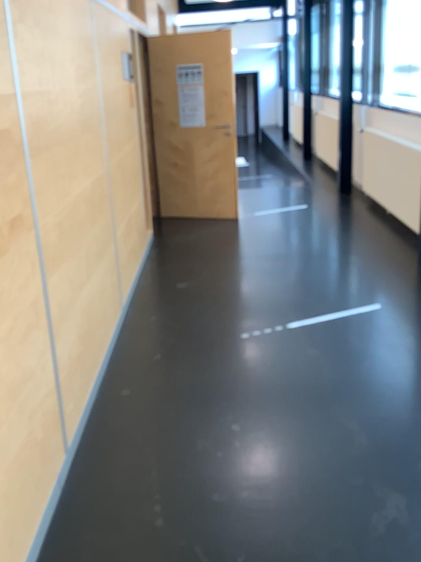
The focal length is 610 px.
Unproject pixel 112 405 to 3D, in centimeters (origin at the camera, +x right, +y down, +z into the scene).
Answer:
(-49, 62, 306)

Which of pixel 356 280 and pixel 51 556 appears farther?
pixel 356 280

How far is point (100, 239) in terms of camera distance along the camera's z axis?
136 inches

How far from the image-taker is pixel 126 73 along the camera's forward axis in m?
4.79

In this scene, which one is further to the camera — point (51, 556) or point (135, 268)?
point (135, 268)

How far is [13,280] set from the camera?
201 cm

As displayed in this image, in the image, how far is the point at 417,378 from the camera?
10.4 feet

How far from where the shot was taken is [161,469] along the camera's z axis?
257 cm

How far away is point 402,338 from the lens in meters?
3.62

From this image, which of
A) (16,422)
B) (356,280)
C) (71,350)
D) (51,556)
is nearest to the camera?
(16,422)

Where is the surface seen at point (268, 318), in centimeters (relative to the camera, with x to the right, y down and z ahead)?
(38, 24, 399)

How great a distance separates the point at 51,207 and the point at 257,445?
135 centimetres

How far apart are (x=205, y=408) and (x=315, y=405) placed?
1.75 feet

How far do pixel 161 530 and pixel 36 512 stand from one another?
1.48 ft

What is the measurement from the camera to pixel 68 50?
9.32 feet

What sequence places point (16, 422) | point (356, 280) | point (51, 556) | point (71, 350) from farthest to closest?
point (356, 280), point (71, 350), point (51, 556), point (16, 422)

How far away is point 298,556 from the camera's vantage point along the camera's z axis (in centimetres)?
209

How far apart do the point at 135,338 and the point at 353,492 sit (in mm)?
1799

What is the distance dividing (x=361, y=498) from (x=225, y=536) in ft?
1.78

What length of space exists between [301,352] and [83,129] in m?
1.73

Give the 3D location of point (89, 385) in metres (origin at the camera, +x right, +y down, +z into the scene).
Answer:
(-0.62, 0.53, 3.09)

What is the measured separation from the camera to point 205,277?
4.77 m
